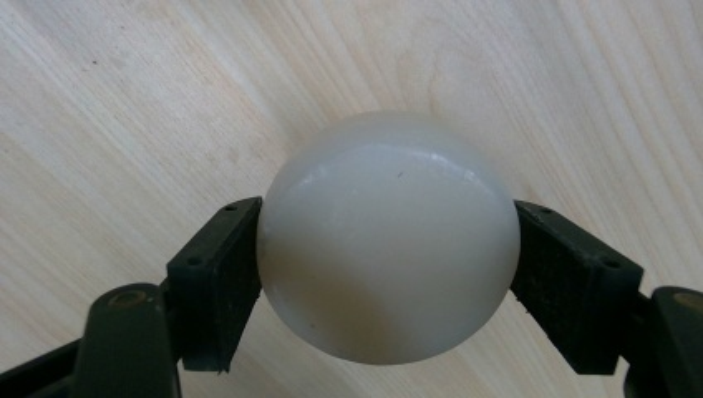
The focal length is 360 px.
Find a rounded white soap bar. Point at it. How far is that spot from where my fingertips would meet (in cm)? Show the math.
Where the fingertips would meet: at (379, 219), depth ≈ 11.2 cm
Rounded white soap bar: at (388, 242), depth ≈ 7.8 cm
Ahead = object depth - fingertip depth = 7.8 - 11.2 = -3.4 cm
Right of the fingertips ≈ -0.1 cm
Down from the fingertips ≈ 0.3 cm
Distance = sqrt(ahead^2 + right^2 + down^2) = sqrt((-3.4)^2 + (-0.1)^2 + 0.3^2) = 3.4 cm
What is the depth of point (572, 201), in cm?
15.9
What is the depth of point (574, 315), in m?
0.071
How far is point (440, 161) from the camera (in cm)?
7.4
